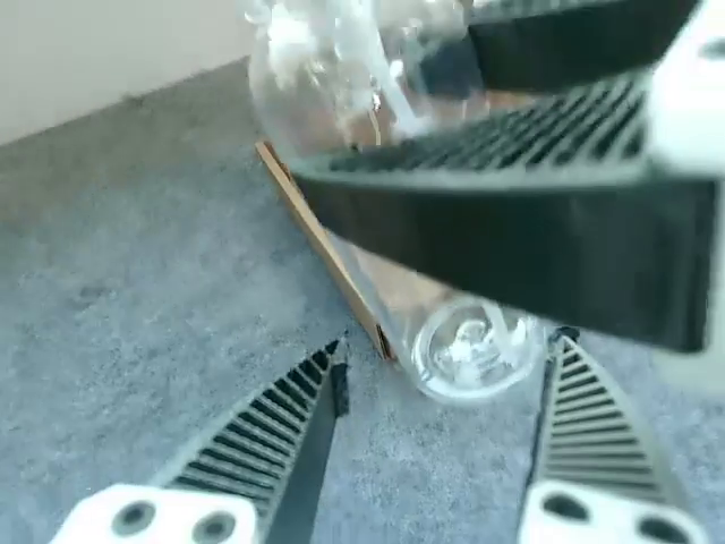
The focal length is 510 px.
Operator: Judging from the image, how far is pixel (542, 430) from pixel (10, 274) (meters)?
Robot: Somewhere around 0.356 m.
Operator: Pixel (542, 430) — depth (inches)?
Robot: 3.6 in, roughly.
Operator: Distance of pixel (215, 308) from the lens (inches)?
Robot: Estimated at 11.5 in.
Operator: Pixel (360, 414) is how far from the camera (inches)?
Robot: Its depth is about 9.6 in.
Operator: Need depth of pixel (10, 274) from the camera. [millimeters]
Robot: Close to 333 mm.
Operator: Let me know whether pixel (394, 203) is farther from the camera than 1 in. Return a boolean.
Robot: true
